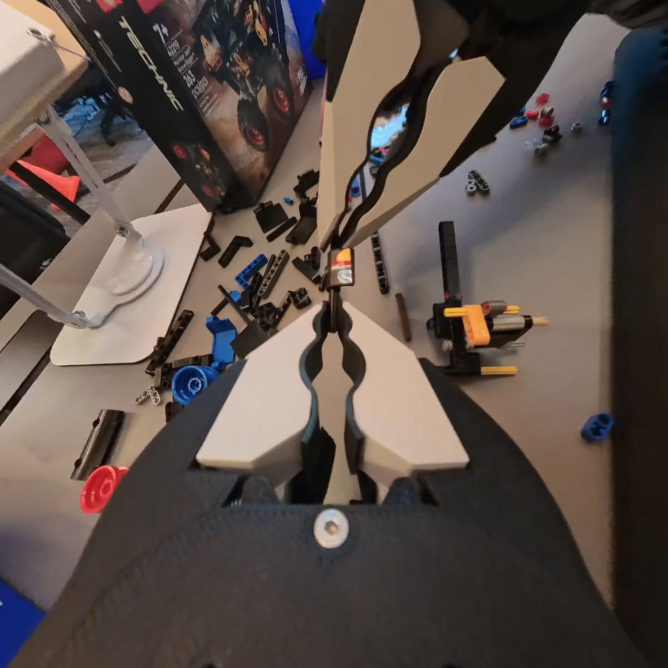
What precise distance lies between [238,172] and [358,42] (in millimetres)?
237

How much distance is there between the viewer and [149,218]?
39.8cm

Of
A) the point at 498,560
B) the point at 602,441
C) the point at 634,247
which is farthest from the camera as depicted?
the point at 634,247

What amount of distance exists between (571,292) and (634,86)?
0.20m

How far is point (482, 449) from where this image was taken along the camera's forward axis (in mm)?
66

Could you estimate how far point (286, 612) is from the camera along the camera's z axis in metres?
0.04

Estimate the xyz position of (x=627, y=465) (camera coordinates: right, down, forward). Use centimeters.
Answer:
(13.9, 6.2, 13.2)

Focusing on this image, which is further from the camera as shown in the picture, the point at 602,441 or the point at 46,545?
the point at 46,545

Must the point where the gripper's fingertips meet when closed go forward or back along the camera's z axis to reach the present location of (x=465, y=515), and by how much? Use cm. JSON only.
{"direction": "back", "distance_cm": 9.7}

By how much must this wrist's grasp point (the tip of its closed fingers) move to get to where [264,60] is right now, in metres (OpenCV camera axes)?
(-0.081, -0.304, 0.175)

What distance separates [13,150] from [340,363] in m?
1.61

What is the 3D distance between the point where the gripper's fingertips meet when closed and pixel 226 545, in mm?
118

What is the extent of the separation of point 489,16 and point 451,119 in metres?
0.03

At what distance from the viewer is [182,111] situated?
0.25 meters

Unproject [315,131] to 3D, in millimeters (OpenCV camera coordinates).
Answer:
(-25, -273, 378)

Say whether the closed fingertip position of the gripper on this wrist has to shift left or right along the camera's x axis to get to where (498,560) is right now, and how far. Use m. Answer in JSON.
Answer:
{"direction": "right", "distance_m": 0.026}

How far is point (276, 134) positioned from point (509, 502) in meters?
0.43

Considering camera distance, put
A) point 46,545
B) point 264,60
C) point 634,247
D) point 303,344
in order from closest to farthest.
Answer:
point 303,344, point 634,247, point 46,545, point 264,60

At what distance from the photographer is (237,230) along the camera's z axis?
0.33 metres

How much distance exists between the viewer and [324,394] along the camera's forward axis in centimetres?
20.6

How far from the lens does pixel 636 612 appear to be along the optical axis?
0.11 m

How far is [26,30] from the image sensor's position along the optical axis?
228 millimetres

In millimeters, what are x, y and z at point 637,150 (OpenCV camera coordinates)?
(217, -131, 200)

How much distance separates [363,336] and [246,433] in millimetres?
54

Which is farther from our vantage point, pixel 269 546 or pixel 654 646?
pixel 654 646

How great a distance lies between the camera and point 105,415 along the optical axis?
24.6 cm

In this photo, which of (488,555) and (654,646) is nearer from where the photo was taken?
(488,555)
